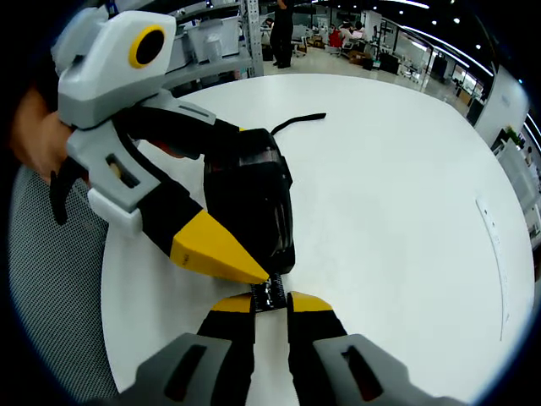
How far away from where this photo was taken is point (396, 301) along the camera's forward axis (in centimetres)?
11.1

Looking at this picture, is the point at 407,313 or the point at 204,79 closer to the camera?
the point at 407,313

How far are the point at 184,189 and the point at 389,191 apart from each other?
0.634 ft

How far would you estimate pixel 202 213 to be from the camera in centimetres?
7.9

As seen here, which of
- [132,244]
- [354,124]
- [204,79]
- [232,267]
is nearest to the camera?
[232,267]

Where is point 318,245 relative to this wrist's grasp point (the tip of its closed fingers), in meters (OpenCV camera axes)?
(0.033, -0.032, 0.018)

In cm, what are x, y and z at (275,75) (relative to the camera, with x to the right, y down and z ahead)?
(0.4, -33.5, 35.6)

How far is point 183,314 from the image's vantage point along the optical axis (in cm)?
11.7

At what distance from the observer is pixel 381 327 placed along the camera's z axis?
102mm

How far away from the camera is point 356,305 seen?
0.115 metres

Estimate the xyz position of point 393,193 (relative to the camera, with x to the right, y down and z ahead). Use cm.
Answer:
(13.4, -1.8, 16.6)

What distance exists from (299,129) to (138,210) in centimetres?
21.7

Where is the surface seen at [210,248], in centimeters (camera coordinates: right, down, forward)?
(-2.7, 1.7, 7.3)

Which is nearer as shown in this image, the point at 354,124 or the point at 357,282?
the point at 357,282

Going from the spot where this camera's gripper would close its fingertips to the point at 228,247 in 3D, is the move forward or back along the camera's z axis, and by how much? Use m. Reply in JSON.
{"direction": "back", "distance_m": 0.047}

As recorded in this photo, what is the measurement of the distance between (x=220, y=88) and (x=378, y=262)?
44.0 cm

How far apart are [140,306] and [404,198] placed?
29.8 cm

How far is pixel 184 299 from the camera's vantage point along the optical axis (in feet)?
0.405

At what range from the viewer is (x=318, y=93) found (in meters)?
0.291

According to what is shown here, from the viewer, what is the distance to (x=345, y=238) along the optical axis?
0.145 metres

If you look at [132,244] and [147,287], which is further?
[132,244]

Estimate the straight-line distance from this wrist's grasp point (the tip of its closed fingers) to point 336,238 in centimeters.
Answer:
6.6

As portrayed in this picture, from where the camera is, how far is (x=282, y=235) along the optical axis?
3.72 inches

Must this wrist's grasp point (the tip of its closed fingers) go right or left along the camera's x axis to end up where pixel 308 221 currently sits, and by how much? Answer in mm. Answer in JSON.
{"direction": "right", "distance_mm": 27}

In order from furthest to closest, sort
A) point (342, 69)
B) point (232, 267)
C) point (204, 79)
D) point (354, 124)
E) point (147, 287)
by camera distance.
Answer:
point (342, 69)
point (204, 79)
point (354, 124)
point (147, 287)
point (232, 267)

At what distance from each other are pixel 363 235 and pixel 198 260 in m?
0.136

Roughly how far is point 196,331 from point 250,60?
37.61 inches
